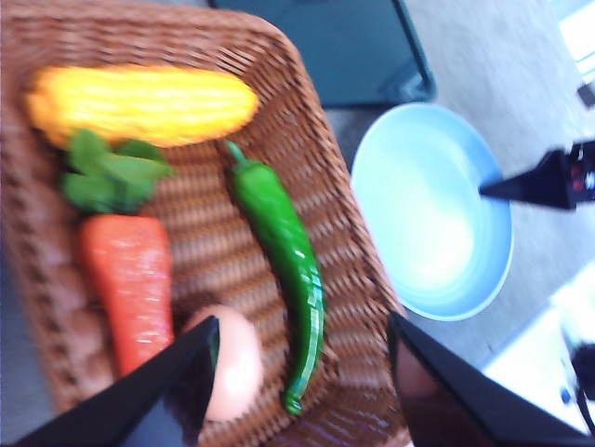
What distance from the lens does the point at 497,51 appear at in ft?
2.19

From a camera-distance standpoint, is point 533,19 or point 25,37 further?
point 533,19

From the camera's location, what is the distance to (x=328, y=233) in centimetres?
29.7

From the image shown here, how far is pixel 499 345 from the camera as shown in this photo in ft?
1.44

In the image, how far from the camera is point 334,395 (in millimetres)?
297

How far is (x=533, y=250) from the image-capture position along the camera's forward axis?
53.6 centimetres

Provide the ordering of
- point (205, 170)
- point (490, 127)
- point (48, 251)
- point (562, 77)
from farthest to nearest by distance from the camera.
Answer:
point (562, 77), point (490, 127), point (205, 170), point (48, 251)

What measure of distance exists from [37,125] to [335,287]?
200 millimetres

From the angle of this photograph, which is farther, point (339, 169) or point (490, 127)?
point (490, 127)

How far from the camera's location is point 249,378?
224mm

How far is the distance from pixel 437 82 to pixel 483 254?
22.4 cm

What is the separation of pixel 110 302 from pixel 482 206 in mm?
408

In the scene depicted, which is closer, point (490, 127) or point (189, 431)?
point (189, 431)

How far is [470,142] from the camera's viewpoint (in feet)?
1.60

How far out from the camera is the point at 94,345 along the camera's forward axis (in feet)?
0.64

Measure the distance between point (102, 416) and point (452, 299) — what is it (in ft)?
1.25

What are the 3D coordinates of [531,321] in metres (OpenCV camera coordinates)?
(0.257, 0.114, 0.492)

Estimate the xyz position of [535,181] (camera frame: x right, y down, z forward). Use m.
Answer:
(0.226, -0.042, 0.426)

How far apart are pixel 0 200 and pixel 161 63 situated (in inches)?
5.49

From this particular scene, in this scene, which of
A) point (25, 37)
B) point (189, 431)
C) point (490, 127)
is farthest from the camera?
point (490, 127)

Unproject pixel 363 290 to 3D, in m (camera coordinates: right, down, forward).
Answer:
(0.037, 0.046, 0.290)

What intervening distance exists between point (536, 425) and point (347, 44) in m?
0.43

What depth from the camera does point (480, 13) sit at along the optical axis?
2.207ft
